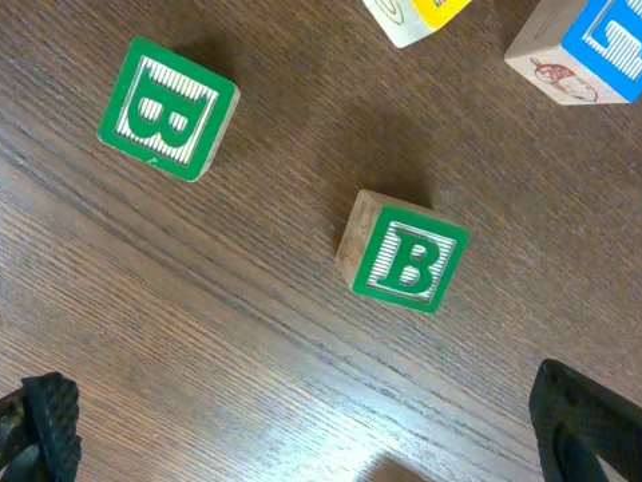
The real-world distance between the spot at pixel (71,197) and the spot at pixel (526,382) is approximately 0.20m.
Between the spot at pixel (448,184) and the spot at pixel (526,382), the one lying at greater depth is the spot at pixel (526,382).
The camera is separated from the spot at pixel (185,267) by 0.16m.
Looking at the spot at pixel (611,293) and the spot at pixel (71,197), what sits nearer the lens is the spot at pixel (71,197).
